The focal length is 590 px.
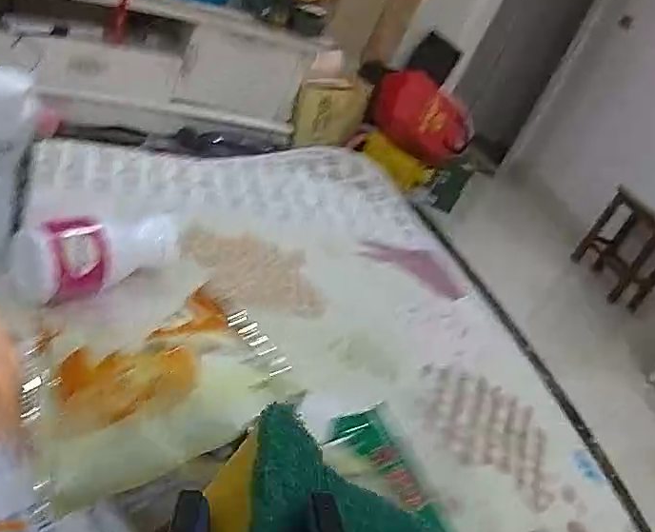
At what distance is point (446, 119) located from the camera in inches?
77.44

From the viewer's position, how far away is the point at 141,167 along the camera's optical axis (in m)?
0.504

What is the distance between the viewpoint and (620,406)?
5.792 feet

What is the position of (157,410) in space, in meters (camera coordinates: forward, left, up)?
(0.190, 0.058, -0.049)

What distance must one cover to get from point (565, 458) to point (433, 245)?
0.940 ft

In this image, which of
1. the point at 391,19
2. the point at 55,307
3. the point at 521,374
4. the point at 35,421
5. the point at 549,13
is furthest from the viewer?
the point at 549,13

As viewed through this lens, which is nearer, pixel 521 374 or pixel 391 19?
pixel 521 374

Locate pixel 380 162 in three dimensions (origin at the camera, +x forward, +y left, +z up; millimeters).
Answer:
(2012, -185, 361)

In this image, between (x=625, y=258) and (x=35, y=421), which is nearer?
(x=35, y=421)

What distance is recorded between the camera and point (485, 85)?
4.019 m

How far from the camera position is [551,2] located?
12.129 ft

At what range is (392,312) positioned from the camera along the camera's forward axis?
48.0cm

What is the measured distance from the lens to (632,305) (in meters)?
2.690

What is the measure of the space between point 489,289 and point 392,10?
111.5cm

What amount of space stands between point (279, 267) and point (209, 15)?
136.8 centimetres

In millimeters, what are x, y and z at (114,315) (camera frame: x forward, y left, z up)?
(331, 125, -27)

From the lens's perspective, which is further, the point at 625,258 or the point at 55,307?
the point at 625,258

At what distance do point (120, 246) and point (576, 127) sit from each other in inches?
134.60

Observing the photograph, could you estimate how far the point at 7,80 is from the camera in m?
0.265

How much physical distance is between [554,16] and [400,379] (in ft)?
13.459

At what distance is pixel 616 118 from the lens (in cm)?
298.8

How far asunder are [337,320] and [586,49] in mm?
3482

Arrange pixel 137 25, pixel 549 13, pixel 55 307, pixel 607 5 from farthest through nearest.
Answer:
pixel 549 13, pixel 607 5, pixel 137 25, pixel 55 307
